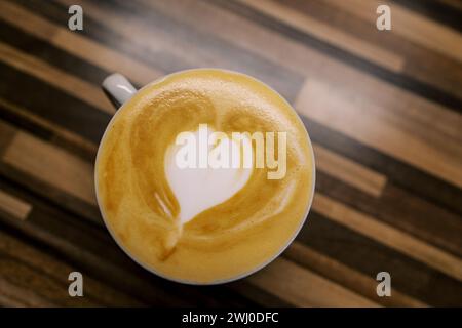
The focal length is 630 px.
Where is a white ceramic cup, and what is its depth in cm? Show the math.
Pixel: (121, 97)
Edge pixels: (103, 89), (271, 261)
Size in the image = √((271 - 103)² + (261 - 89)²) = 240 px
Real size ≈ 11.2 cm
Distance from the camera = focal length · real size / size in the image = 630 · 11.2 / 240 = 29.4 cm
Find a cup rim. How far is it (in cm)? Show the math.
Pixel: (241, 275)
Edge pixels: (93, 178), (313, 197)
Size in the image = √((313 - 93)² + (197 - 178)²) = 221 px
Real size ≈ 9.5 cm
Distance from the camera = focal length · real size / size in the image = 630 · 9.5 / 221 = 27.1 cm
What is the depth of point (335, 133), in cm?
35.7
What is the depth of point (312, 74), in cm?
36.3
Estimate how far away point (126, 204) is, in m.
0.27
